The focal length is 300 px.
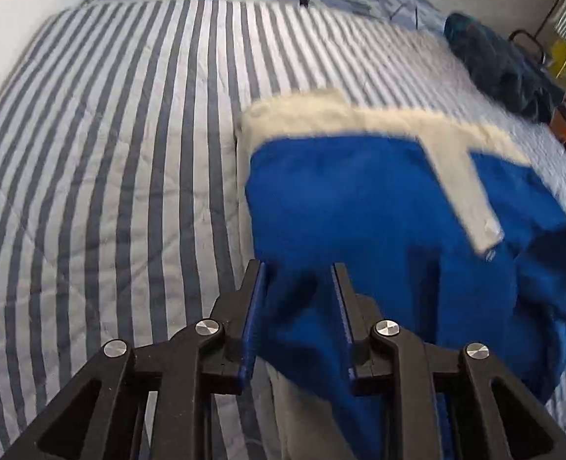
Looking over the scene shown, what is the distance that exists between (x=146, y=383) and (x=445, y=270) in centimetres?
14.7

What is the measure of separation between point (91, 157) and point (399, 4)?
84.1 centimetres

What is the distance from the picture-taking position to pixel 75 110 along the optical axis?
0.203m

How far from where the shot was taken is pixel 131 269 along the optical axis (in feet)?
0.528

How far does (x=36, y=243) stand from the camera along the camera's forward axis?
0.488ft

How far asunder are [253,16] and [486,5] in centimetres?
195.4

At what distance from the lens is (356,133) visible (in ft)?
0.629

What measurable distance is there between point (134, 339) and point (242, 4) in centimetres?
46.3

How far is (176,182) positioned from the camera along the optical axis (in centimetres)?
19.4

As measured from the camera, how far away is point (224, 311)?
9.1cm

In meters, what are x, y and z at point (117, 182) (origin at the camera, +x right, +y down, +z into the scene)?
(-0.113, -0.030, 0.183)

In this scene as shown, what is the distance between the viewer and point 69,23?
0.865 ft

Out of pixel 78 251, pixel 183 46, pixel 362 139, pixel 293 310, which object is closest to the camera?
pixel 293 310

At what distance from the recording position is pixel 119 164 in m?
0.190

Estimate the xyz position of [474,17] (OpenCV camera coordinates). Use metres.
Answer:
(1.260, -1.343, 1.311)

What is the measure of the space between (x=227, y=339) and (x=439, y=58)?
23.21 inches

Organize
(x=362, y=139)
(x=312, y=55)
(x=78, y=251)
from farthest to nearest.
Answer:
1. (x=312, y=55)
2. (x=362, y=139)
3. (x=78, y=251)

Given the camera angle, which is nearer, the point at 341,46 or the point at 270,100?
the point at 270,100

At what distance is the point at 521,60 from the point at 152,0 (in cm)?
71.3

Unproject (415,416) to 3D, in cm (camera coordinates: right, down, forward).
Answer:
(2.7, 4.0, 5.0)

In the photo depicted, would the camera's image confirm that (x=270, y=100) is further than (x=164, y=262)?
Yes

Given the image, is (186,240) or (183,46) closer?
(186,240)

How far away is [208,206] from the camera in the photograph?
19.2 cm
